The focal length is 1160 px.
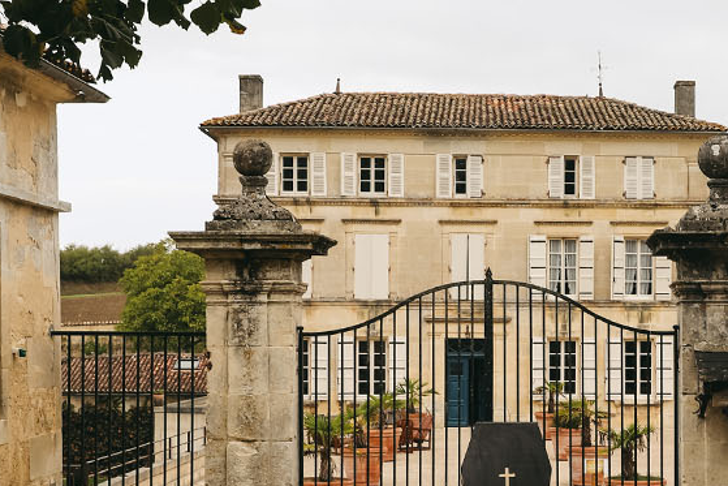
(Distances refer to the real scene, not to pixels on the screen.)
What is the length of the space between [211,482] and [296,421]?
31.6 inches

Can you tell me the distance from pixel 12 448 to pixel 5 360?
2.57ft

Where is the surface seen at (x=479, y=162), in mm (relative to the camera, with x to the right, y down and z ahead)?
(3344, -2304, 33273)

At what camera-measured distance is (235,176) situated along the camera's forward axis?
116ft

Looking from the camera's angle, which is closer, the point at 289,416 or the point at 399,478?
the point at 289,416

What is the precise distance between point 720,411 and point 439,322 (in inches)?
913

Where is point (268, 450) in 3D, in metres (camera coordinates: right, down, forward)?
(-0.72, 1.59, 8.96)

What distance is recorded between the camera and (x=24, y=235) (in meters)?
11.0

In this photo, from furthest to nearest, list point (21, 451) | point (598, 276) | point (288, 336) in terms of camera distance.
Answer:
point (598, 276) → point (21, 451) → point (288, 336)

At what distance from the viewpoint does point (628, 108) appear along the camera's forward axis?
34197 mm

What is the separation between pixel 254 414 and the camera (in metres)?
8.98

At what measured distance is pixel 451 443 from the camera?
24852 mm

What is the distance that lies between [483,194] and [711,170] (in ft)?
80.6

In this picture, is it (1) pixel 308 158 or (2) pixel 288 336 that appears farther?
(1) pixel 308 158

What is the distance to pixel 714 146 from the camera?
877cm

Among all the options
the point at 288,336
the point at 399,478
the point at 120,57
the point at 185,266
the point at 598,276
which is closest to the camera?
the point at 120,57

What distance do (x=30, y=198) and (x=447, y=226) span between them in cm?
2298

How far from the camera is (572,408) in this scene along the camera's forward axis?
18.5m

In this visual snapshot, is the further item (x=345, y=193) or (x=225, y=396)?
(x=345, y=193)

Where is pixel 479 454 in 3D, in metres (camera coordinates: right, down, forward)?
(0.89, 1.62, 8.77)

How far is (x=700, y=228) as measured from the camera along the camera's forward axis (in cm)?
843

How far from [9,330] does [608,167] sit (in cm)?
2465

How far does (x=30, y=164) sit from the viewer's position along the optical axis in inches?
441
